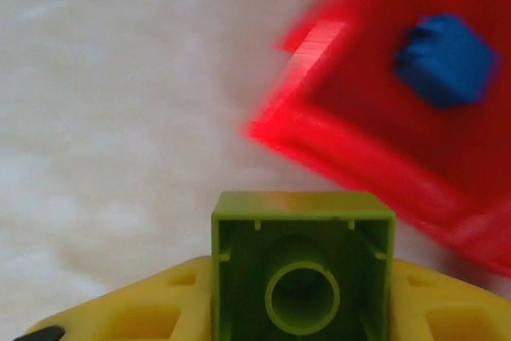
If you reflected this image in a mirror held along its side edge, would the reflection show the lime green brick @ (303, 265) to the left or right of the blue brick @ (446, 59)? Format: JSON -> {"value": "right"}
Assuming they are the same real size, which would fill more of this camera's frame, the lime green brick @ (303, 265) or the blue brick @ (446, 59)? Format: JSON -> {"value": "the lime green brick"}
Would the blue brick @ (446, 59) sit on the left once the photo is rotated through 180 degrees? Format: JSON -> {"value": "yes"}
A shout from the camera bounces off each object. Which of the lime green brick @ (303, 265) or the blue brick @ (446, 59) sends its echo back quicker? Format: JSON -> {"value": "the lime green brick"}
